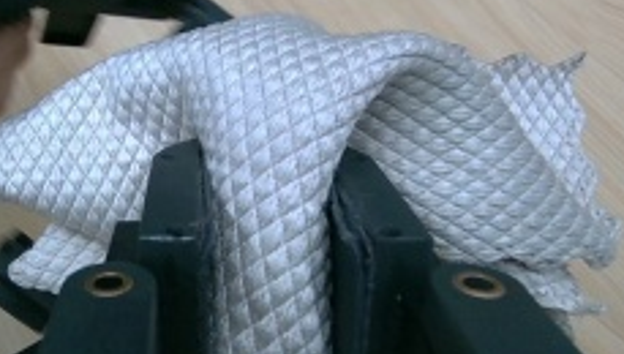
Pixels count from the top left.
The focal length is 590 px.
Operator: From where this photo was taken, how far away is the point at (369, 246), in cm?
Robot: 7.7
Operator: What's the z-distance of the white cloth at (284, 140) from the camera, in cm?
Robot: 8.6
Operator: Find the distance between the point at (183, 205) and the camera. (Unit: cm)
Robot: 7.8
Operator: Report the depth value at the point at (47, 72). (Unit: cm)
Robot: 28.5
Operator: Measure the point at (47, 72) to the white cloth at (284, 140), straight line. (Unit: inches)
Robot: 9.6
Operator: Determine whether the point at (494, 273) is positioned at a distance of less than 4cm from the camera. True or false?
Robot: false
